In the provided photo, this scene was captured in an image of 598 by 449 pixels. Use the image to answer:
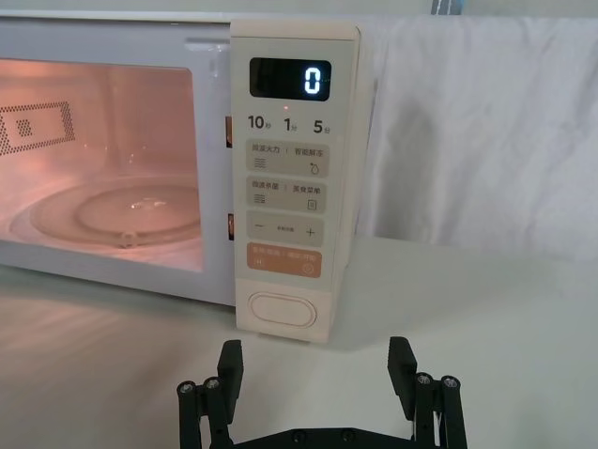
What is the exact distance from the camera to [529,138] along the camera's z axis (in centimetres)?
53.4

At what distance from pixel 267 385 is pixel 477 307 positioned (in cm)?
24.6

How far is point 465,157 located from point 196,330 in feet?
1.509

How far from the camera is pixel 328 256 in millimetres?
276

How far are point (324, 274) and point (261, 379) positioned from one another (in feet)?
0.319

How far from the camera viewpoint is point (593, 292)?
43.3cm

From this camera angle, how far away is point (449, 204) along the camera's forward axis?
0.593 m

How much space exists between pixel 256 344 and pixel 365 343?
3.87 inches

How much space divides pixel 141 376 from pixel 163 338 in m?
0.043

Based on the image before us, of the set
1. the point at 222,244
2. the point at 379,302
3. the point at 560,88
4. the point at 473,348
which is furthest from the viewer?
the point at 560,88

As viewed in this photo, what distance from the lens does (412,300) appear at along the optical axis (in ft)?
1.319

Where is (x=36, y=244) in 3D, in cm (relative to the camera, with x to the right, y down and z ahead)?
(-26.7, 2.0, 37.0)

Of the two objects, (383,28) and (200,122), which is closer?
(200,122)

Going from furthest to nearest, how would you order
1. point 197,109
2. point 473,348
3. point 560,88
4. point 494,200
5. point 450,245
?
point 450,245, point 494,200, point 560,88, point 473,348, point 197,109

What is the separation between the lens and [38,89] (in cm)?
46.6

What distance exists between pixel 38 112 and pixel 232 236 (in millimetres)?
370

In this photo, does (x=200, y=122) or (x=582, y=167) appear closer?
(x=200, y=122)

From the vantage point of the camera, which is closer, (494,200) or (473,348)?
(473,348)

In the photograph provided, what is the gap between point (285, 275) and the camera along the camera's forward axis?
0.949 feet

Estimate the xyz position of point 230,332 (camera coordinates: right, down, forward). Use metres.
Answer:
(-0.062, 0.099, 0.336)

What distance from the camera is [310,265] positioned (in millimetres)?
282

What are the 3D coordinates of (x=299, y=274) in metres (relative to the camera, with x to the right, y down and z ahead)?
(0.000, 0.039, 0.287)

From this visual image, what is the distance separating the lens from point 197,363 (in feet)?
0.984
